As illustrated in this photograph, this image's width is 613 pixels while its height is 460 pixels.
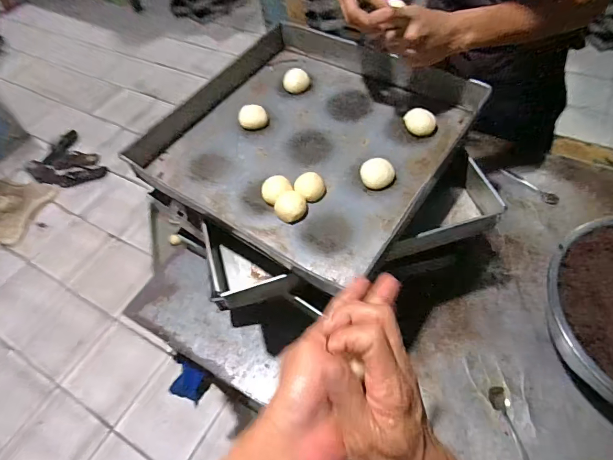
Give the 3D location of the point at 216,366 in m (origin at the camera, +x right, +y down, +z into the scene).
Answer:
(-0.166, 0.252, 0.722)

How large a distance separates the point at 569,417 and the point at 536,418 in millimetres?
49

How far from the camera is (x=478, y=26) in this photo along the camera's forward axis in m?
0.608

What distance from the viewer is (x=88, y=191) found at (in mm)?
2065

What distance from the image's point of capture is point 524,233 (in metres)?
0.811

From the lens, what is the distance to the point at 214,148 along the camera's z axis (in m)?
0.706

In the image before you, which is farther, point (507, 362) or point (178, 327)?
point (178, 327)

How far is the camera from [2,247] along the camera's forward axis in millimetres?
1838

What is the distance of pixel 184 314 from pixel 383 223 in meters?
0.444

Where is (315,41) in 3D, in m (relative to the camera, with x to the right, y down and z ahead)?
(0.020, -0.414, 0.857)

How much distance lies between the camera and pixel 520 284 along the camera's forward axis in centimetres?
75.4

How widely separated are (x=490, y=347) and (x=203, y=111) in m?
0.681

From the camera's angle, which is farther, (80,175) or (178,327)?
(80,175)

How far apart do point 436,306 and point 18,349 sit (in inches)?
63.81

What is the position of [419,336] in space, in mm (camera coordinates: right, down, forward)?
(207, 196, 718)

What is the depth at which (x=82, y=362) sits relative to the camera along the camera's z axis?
1.468 meters

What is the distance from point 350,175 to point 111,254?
59.62 inches

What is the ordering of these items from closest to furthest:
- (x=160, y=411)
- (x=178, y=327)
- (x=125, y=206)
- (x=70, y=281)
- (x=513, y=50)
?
(x=178, y=327)
(x=513, y=50)
(x=160, y=411)
(x=70, y=281)
(x=125, y=206)

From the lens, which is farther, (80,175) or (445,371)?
(80,175)

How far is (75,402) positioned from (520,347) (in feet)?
4.722

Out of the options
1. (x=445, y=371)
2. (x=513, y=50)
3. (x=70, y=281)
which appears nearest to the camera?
(x=445, y=371)

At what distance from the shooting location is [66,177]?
2.105m

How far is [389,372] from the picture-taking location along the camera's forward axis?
0.909ft
